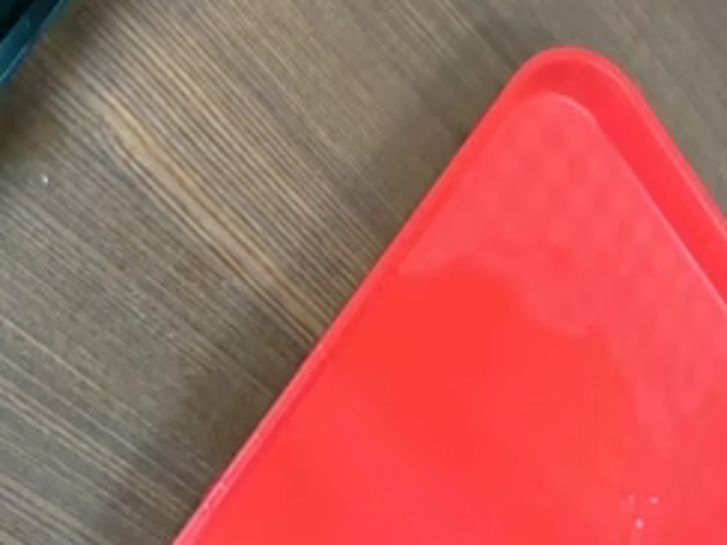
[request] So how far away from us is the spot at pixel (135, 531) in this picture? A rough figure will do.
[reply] 28 cm from the camera.
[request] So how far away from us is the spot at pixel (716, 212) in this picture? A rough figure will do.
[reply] 42 cm from the camera.
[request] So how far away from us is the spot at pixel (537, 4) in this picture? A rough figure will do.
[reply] 39 cm from the camera.
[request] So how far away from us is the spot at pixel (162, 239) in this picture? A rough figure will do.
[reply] 29 cm from the camera.
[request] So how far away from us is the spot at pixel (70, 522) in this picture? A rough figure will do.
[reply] 27 cm from the camera.
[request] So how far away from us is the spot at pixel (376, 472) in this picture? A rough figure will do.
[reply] 33 cm from the camera.
